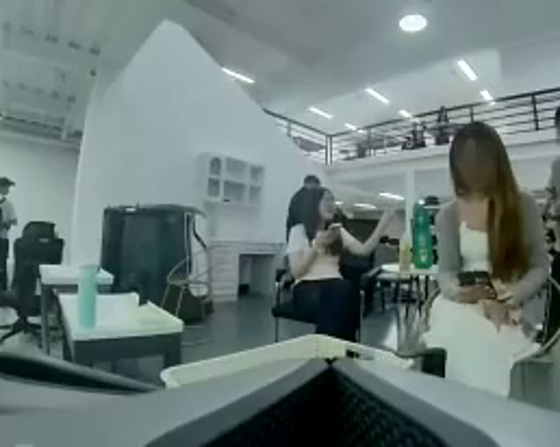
[request] depth from camera for the surface at 85,254
Use m.
[reply] 2.79 m
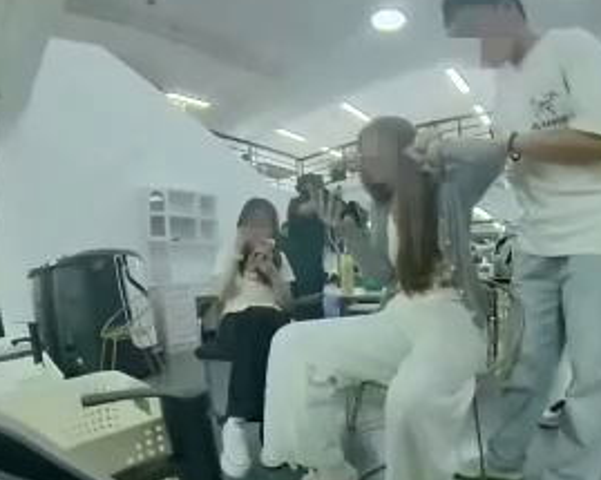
[request] depth from camera for the surface at 570,217
Use m.
[reply] 0.68 m
